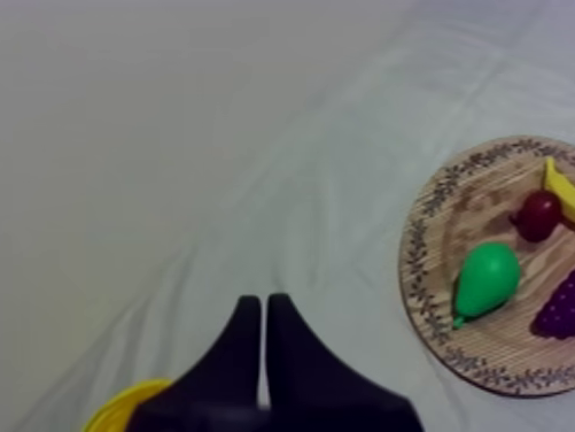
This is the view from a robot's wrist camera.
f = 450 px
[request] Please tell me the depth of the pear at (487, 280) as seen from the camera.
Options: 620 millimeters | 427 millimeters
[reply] 427 millimeters
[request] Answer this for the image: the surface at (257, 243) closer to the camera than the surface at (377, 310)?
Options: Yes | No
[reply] No
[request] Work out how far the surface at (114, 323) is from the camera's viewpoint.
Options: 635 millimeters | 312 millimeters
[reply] 635 millimeters
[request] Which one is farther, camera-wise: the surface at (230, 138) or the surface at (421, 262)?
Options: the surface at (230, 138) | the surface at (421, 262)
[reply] the surface at (230, 138)
